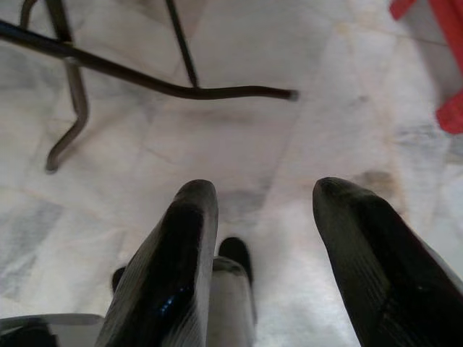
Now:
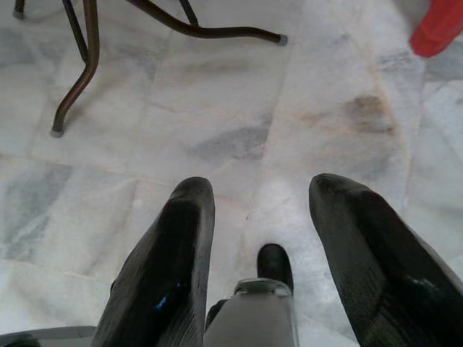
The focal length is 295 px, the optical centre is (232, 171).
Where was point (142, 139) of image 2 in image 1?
[135, 187]
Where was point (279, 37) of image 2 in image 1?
[289, 93]
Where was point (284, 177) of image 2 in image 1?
[276, 251]
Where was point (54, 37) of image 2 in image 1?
[57, 61]
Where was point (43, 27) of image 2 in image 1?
hidden
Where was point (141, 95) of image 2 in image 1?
[138, 138]
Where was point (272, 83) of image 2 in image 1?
[276, 143]
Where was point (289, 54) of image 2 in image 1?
[298, 112]
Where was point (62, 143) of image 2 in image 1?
[55, 180]
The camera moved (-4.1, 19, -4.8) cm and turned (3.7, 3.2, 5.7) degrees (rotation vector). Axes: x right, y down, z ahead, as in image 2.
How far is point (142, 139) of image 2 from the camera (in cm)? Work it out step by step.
Same point in image 1: (135, 187)
Lens distortion: small
Without the rotation = (135, 187) rotated by (-3.7, -3.2, -5.7) degrees = (119, 217)
Shift in y = 217 - 139 = 78 px
Pixels from centre = 217 - 171 = 46 px
Depth = (focal length · move down - pixels from centre · move ahead) / shift = (295 · 19 - 46 · (-4.8)) / 78 = (5605 - (-220.8)) / 78 = 5825.8 / 78 = 74.7 cm
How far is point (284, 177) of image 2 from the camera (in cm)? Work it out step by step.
Same point in image 1: (276, 251)
Lens distortion: small
Without the rotation = (276, 251) rotated by (-3.7, -3.2, -5.7) degrees = (269, 267)
Shift in y = 267 - 177 = 90 px
Pixels from centre = 267 - 171 = 96 px
Depth = (focal length · move down - pixels from centre · move ahead) / shift = (295 · 19 - 96 · (-4.8)) / 90 = (5605 - (-460.8)) / 90 = 6065.8 / 90 = 67.4 cm
